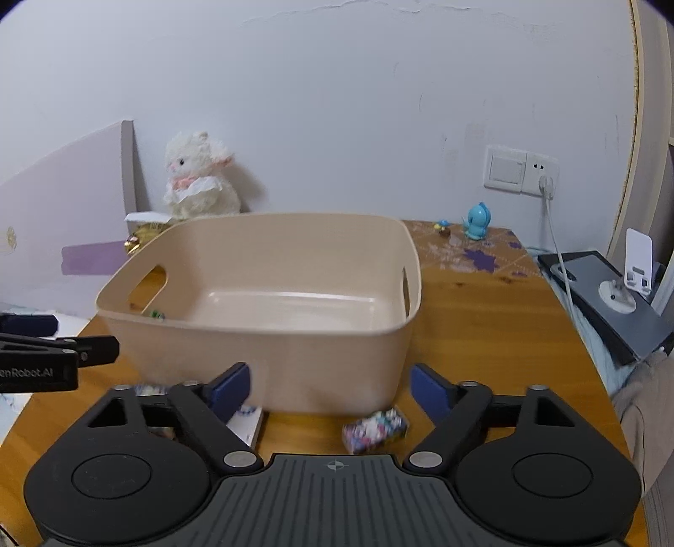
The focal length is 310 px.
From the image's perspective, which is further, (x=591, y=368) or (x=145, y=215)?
(x=145, y=215)

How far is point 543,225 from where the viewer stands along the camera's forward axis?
585mm

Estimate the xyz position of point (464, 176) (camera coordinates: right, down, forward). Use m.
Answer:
(0.255, -0.237, 0.559)

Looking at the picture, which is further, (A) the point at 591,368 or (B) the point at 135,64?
(B) the point at 135,64

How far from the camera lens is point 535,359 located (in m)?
0.309

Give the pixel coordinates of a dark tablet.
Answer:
[644, 328]

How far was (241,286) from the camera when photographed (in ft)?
1.393

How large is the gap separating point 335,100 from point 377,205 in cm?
23.2

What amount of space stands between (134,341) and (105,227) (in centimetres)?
59.3

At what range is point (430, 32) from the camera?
0.400 m

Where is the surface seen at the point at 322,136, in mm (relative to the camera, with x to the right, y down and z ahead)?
(-27, -306, 554)

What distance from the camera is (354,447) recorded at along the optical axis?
0.224 metres

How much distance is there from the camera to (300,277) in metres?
0.408

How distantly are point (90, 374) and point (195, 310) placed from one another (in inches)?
6.99

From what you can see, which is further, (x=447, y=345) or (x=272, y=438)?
(x=447, y=345)

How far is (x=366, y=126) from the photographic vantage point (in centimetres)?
53.2

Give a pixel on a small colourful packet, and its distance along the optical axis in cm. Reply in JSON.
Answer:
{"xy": [375, 429], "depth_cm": 23.5}

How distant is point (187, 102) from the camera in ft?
1.707

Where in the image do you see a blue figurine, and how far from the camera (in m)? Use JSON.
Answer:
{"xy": [476, 221], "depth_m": 0.533}

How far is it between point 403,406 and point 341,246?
0.652 feet
